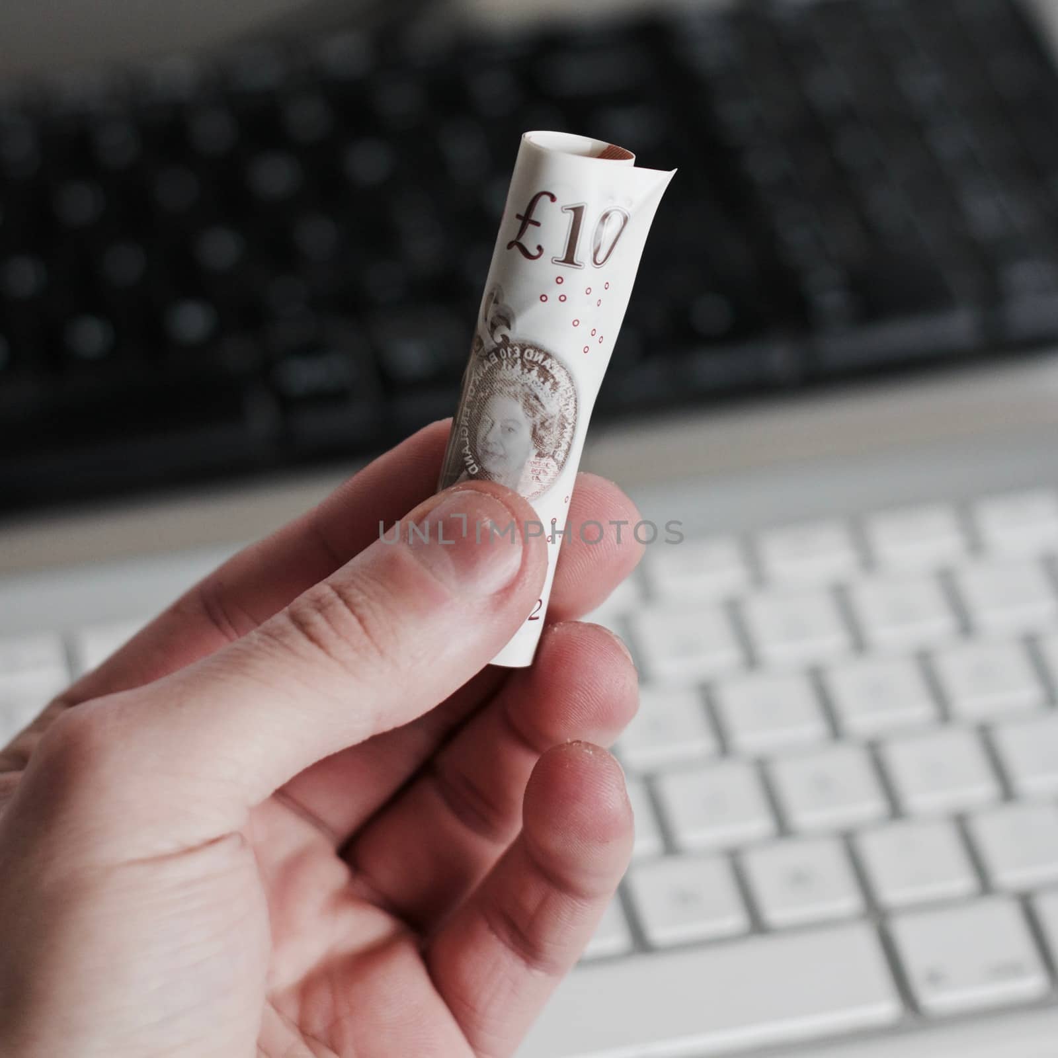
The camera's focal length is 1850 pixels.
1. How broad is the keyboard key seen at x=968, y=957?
22mm
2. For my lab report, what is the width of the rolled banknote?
18mm
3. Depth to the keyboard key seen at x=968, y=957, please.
274mm
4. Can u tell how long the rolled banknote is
70mm
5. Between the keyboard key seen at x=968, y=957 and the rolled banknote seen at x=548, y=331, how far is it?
113mm
